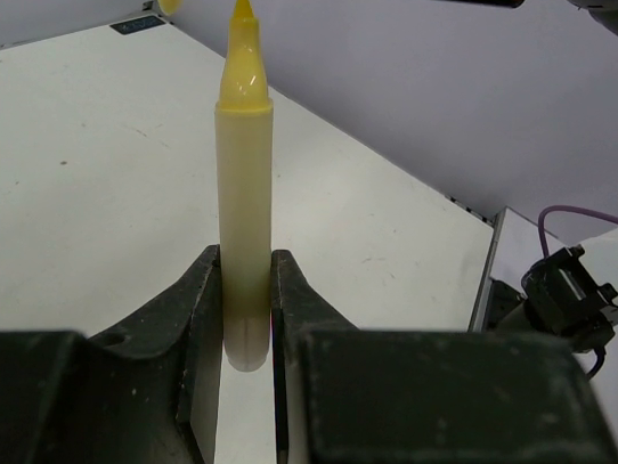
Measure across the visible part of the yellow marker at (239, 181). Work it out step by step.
Real span ≈ 1.3 cm
Opposite edges: (218, 181), (270, 181)
Apparent span = 270 - 218 = 52 px
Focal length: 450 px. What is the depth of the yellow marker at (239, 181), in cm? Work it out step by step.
Distance from the camera = focal length × real span / apparent span = 450 × 1.3 / 52 = 11.2 cm
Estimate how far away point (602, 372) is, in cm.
55.5
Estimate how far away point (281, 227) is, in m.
0.54
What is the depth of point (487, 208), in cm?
74.1
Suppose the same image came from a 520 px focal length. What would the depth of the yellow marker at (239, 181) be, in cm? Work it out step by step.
Distance from the camera = focal length × real span / apparent span = 520 × 1.3 / 52 = 13.0 cm
